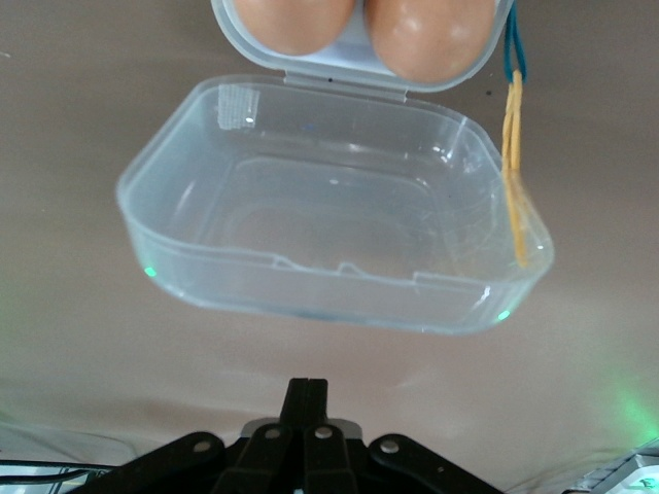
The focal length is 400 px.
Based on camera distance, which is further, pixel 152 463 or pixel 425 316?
pixel 425 316

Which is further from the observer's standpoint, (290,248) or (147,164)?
(290,248)

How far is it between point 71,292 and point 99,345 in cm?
7.5

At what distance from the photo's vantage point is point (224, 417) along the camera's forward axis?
45.9cm

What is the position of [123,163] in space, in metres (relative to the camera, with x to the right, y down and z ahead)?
(-0.119, -0.050, 0.225)

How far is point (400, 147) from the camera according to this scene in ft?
0.69

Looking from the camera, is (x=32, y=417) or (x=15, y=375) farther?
(x=32, y=417)

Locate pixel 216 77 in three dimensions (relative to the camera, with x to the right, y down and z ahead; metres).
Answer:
(-0.056, -0.084, 0.192)

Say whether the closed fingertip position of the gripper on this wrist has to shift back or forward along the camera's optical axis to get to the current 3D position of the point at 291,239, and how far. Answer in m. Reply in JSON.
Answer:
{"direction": "forward", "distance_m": 0.088}

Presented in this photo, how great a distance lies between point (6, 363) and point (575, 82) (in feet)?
1.67

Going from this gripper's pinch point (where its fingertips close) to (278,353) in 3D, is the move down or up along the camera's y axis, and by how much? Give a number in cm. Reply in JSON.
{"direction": "down", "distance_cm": 3.0}

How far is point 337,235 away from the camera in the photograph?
250 mm

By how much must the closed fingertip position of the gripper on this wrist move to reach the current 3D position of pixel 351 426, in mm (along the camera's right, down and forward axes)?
(17, -3, -30)

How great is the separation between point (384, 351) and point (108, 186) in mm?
251

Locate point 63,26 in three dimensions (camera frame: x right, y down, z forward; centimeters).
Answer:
(-12.0, -10.1, 17.7)

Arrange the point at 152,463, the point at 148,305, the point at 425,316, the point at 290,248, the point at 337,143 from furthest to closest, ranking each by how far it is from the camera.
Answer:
1. the point at 148,305
2. the point at 290,248
3. the point at 337,143
4. the point at 425,316
5. the point at 152,463

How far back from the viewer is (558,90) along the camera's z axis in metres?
0.19

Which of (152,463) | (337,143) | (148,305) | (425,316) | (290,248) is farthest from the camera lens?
(148,305)

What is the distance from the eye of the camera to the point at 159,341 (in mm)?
351

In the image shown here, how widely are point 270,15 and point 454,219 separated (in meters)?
0.14

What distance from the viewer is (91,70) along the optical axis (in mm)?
190

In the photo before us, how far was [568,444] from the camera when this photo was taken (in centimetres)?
49.8

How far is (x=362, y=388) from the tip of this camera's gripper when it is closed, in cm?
25.5

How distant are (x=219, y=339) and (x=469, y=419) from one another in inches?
11.73

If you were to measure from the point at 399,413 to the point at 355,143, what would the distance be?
33.9cm

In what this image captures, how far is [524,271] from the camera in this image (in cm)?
17.4

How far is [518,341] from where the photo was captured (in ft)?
1.12
